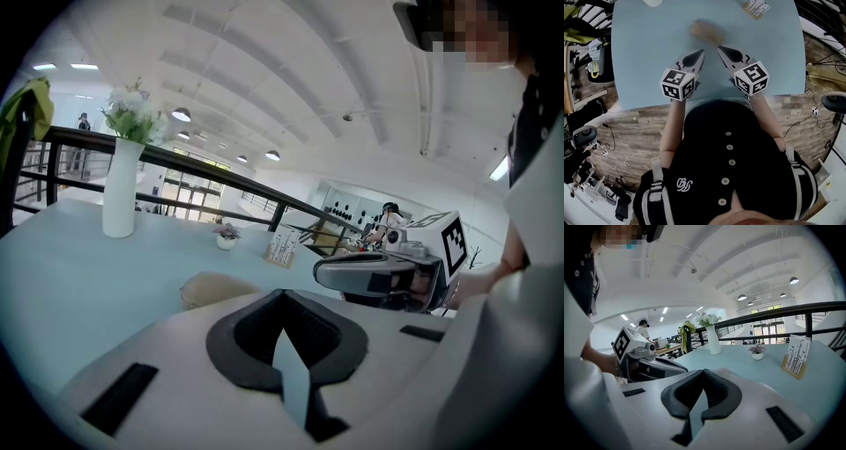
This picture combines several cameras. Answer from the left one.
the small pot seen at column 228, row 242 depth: 0.399 m
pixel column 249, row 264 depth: 0.389 m
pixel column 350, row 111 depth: 2.456 m
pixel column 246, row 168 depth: 6.378 m
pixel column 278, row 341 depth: 0.184 m
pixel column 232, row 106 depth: 3.571 m
